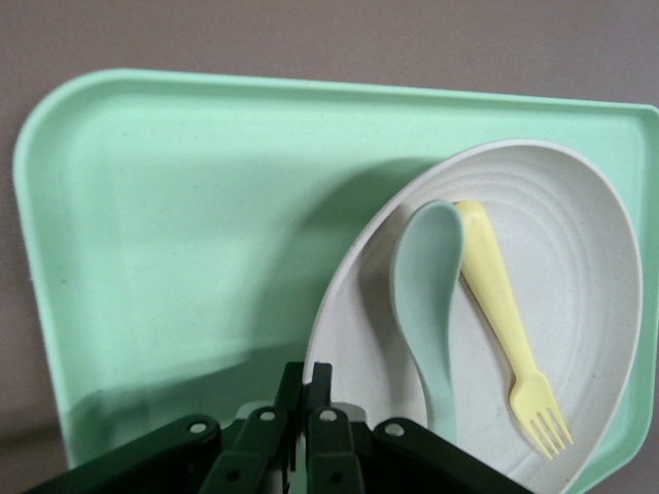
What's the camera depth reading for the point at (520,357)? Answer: approx. 0.195 m
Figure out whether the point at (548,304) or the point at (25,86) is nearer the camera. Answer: the point at (25,86)
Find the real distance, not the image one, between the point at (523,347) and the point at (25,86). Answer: approx. 0.223 m
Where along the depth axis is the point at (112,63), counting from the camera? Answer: approx. 0.130 m
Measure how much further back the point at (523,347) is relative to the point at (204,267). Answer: approx. 0.048 m
